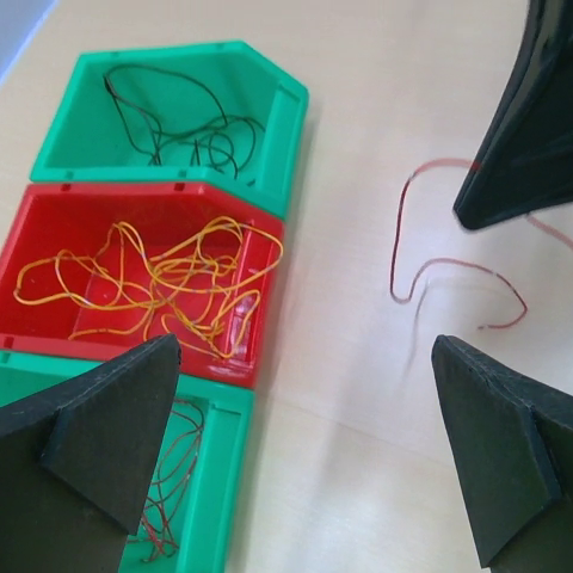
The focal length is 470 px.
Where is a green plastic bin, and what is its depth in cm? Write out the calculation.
Location: (87, 146)
Endpoints: (62, 101), (299, 135)
Apparent size = sqrt((299 - 62)^2 + (135 - 101)^2) = 239 px
Real size: about 18.3 cm
Depth = focal length * real size / apparent size = 470 * 18.3 / 239 = 36.0 cm
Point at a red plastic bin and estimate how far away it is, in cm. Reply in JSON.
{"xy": [66, 215], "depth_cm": 34.2}
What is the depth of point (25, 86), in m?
0.494
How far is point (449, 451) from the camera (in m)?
0.286
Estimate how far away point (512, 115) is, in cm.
17.9
